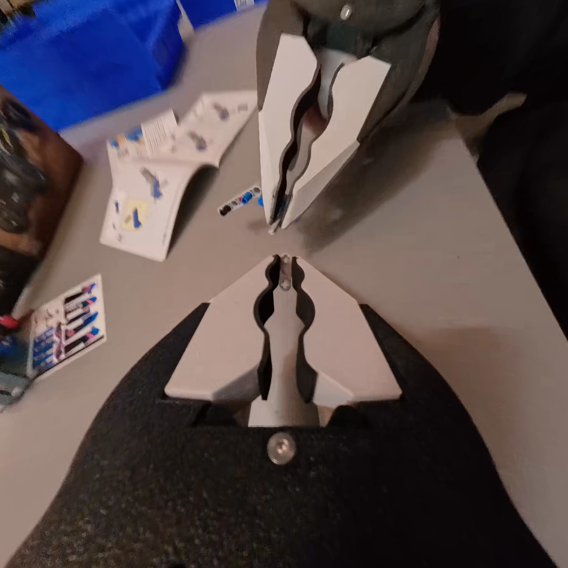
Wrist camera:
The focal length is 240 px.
estimated 3D distance, pixel (87, 165) to pixel (241, 211) - 30.0 cm
pixel (173, 395) vs pixel (241, 211) nearer - pixel (173, 395)
pixel (483, 447) distance from lens - 5.4 cm
which nearer pixel (87, 165) vs pixel (369, 39) - pixel (369, 39)
sensor-to-pixel (441, 233) distance - 17.1 cm
measured depth of pixel (232, 494) - 4.4 cm
